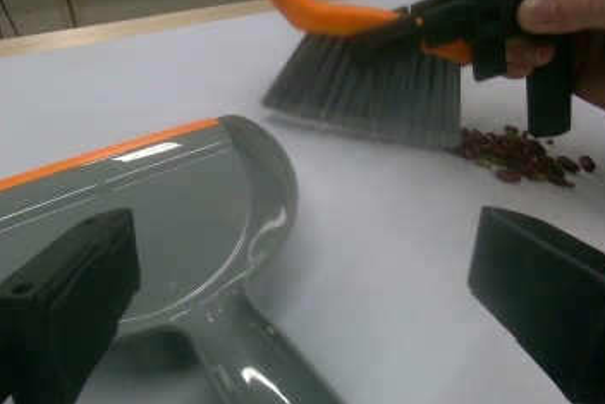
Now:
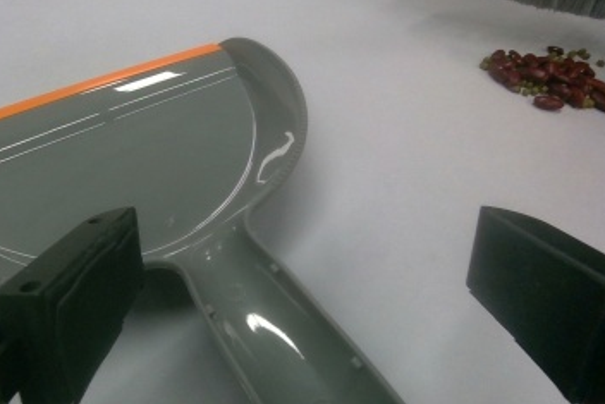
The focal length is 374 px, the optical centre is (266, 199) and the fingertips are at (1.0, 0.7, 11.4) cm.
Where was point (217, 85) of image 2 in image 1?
[214, 157]
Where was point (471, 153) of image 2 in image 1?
[444, 221]
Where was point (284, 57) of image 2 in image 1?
[274, 133]
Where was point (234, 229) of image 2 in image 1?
[234, 293]
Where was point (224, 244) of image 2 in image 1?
[224, 308]
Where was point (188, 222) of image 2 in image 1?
[189, 286]
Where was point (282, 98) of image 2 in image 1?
[274, 170]
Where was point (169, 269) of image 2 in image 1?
[174, 331]
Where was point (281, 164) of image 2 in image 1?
[274, 235]
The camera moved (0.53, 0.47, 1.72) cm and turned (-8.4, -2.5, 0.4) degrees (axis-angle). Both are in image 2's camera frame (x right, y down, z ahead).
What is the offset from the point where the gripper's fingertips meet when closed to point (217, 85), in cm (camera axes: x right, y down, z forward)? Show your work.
In image 1: (214, 157)
Lens distortion: small
Without the rotation = (214, 157) rotated by (8.4, 2.5, -0.4) degrees = (229, 101)
Shift in y = 101 − 85 = 16 px
Pixels from centre = 101 − 199 = -98 px
Depth = (focal length × move down − pixels from centre × move ahead) ÷ shift = (374 × 0.47 − (-98) × 1.72) ÷ 16 = (175.78 − (-168.56)) ÷ 16 = 344.34 ÷ 16 = 21.5 cm
Right of the camera = (x − centre x) × depth ÷ focal length = (217 − 266) × 21.5 ÷ 374 = -2.8 cm
Down from the camera = (y − centre y) × depth ÷ focal length = (85 − 199) × 21.5 ÷ 374 = -6.6 cm
Offset = (right, down, depth) − fingertips = (-2.8, -6.6, 21.5) − (1.0, 0.7, 11.4) = (-3.8, -7.3, 10.1) cm
Between the fingers? no
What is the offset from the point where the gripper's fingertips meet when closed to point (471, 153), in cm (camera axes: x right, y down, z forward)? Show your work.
In image 1: (444, 221)
Lens distortion: small
Without the rotation = (444, 221) rotated by (8.4, 2.5, -0.4) degrees = (465, 165)
Shift in y = 165 − 153 = 12 px
Pixels from centre = 165 − 199 = -34 px
Depth = (focal length × move down − pixels from centre × move ahead) ÷ shift = (374 × 0.47 − (-34) × 1.72) ÷ 12 = (175.78 − (-58.48)) ÷ 12 = 234.26 ÷ 12 = 19.5 cm
Right of the camera = (x − centre x) × depth ÷ focal length = (471 − 266) × 19.5 ÷ 374 = 10.7 cm
Down from the camera = (y − centre y) × depth ÷ focal length = (153 − 199) × 19.5 ÷ 374 = -2.4 cm
Offset = (right, down, depth) − fingertips = (10.7, -2.4, 19.5) − (1.0, 0.7, 11.4) = (9.7, -3.1, 8.1) cm
Between the fingers? no
